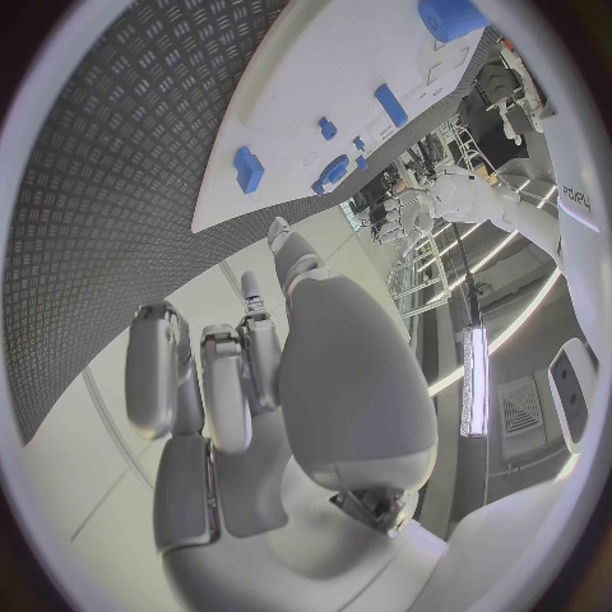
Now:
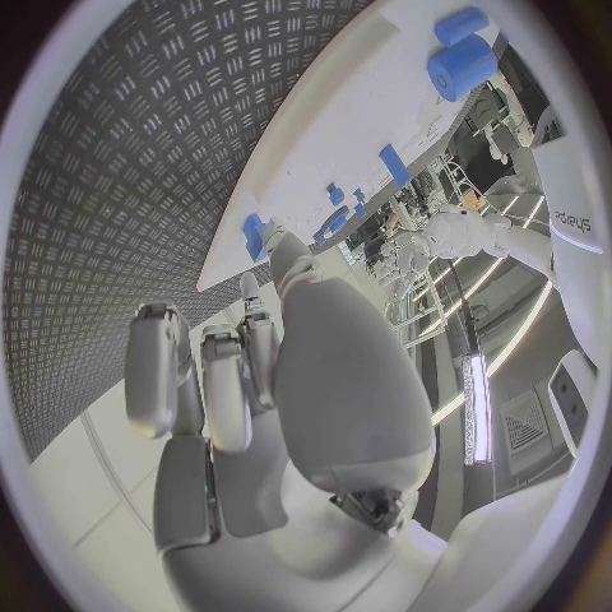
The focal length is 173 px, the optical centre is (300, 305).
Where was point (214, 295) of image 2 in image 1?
[210, 241]
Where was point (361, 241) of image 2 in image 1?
[366, 205]
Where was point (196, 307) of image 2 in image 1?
[193, 254]
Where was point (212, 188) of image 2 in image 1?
[201, 117]
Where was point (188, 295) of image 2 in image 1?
[182, 237]
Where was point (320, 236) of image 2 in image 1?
[319, 186]
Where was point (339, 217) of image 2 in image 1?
[338, 165]
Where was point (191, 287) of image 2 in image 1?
[186, 228]
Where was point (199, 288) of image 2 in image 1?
[194, 230]
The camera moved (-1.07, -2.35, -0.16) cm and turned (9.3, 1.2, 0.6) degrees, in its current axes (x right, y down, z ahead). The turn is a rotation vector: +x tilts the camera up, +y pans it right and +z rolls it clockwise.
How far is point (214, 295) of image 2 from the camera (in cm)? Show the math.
Match in image 1: (210, 241)
Lens distortion: too large to triangulate
Estimated depth ≈ 22.6 cm
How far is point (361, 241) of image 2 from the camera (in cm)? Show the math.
Match in image 1: (366, 205)
Lens distortion: too large to triangulate
Estimated depth ≈ 195.6 cm
